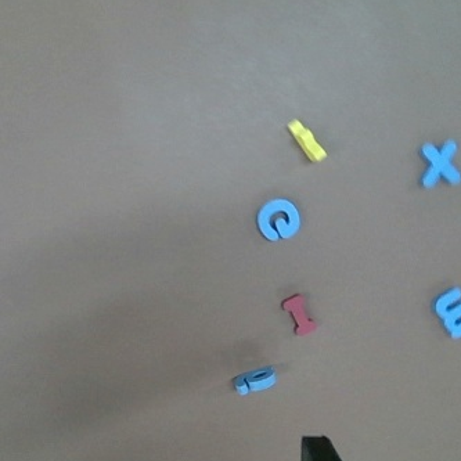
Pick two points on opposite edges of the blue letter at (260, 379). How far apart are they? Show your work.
True size ≈ 3.6 cm
Edge pixels: (234, 387), (276, 375)
Apparent size = √((276 − 234)² + (387 − 375)²) = 44 px
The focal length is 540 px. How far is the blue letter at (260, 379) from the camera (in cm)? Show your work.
Depth = focal length × true size / apparent size = 540 × 3.6 / 44 = 44.2 cm
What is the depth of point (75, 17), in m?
0.40
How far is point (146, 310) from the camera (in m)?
0.44
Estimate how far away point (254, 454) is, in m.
0.46
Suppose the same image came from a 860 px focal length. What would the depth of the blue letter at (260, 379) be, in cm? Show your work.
Depth = focal length × true size / apparent size = 860 × 3.6 / 44 = 70.4 cm
